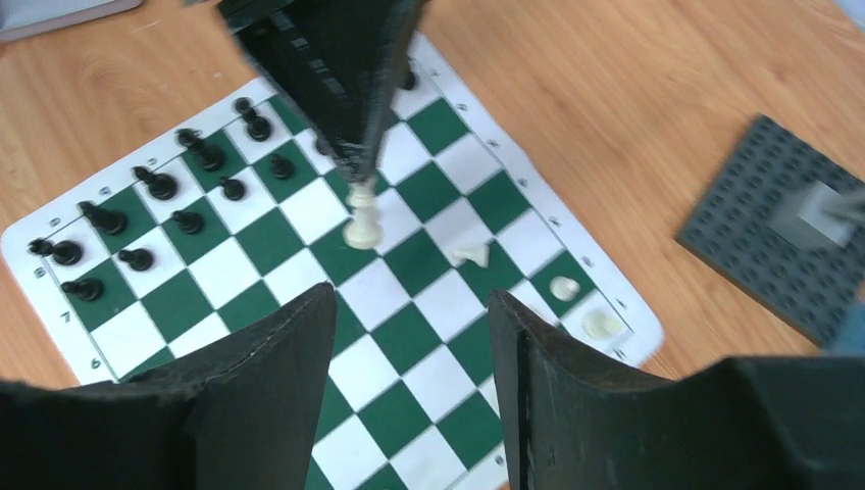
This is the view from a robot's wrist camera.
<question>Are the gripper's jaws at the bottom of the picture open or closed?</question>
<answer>The gripper's jaws are open.</answer>
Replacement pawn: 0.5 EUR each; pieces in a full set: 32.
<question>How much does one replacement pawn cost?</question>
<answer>One replacement pawn costs 0.5 EUR.</answer>
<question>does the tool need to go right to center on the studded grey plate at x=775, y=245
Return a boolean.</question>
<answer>true</answer>
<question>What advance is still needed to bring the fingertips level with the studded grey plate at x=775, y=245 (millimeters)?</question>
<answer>120 mm</answer>
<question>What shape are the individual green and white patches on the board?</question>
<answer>The individual patches are square.</answer>
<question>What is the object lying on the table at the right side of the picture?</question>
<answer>It is a dark grey studded plate, like a toy brick baseplate.</answer>
